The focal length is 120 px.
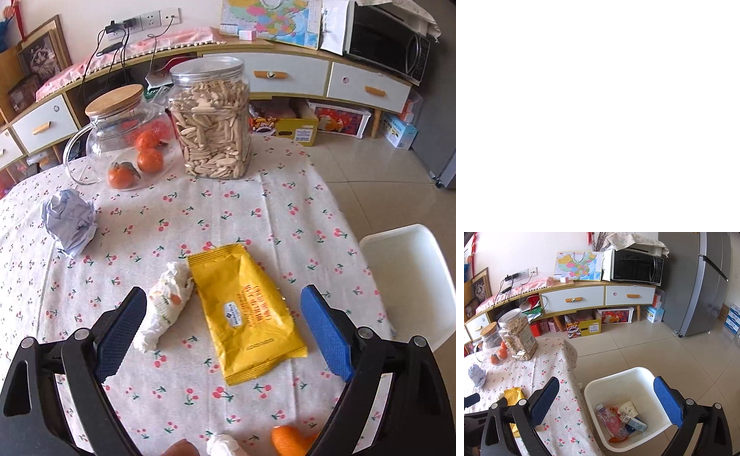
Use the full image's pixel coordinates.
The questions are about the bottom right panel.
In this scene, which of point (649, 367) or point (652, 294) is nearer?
point (649, 367)

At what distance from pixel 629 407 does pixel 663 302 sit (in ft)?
3.539

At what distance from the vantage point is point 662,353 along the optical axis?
2.635 feet

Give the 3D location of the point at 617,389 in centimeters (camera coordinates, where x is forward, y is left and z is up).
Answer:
(40.7, -5.9, -16.9)

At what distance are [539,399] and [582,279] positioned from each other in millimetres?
998

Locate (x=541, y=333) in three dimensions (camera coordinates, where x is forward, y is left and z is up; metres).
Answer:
(0.987, 0.563, 0.098)

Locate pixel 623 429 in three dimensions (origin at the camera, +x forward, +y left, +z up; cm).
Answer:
(37.0, -8.1, -34.5)

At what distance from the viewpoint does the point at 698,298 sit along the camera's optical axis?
0.642 m

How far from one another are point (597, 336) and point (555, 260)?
0.807m

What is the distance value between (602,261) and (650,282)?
446 mm

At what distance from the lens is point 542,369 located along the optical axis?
298mm

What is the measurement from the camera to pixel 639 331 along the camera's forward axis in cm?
101.9

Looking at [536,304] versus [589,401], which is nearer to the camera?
[589,401]

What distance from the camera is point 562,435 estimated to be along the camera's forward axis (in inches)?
6.80

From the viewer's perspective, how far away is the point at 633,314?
1.145m

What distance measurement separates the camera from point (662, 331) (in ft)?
3.368

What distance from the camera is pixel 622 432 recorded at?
363 mm

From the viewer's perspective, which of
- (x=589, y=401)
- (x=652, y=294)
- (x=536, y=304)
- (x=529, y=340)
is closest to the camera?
(x=589, y=401)

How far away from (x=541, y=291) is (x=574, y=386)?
735 millimetres

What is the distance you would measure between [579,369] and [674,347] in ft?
2.560

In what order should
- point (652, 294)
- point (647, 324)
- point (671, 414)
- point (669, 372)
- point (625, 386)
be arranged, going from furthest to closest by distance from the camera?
1. point (647, 324)
2. point (652, 294)
3. point (669, 372)
4. point (625, 386)
5. point (671, 414)

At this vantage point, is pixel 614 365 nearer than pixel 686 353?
Yes

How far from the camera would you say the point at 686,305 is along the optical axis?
78.0cm
